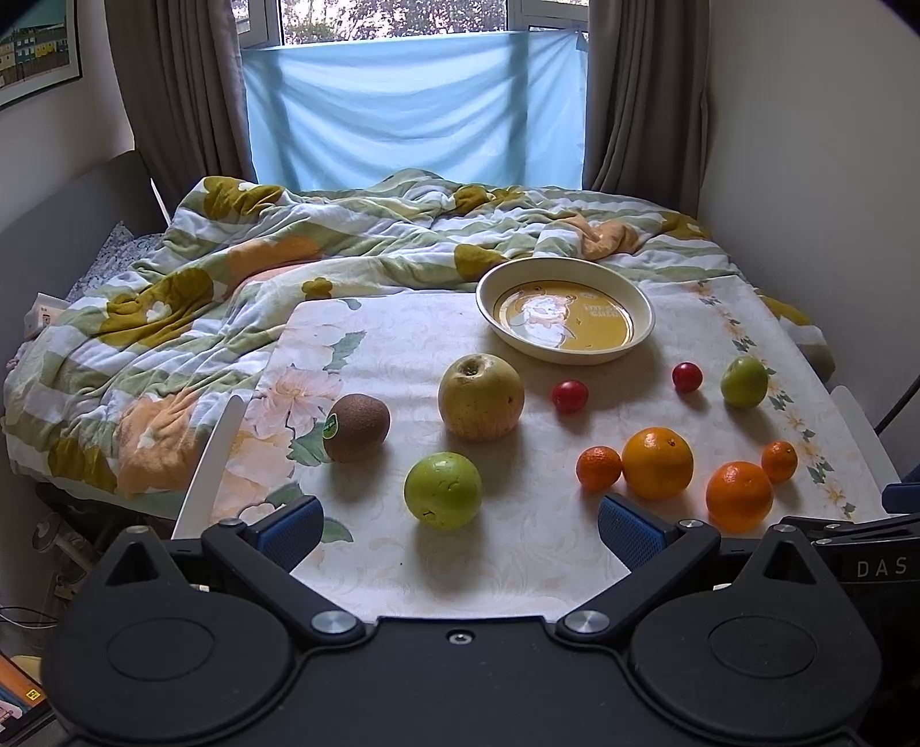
how far is the kiwi from the camera along each axis (x right, y down, z forward)? give three numbers in centimetres.
(-7.9, 2.0, 32.0)
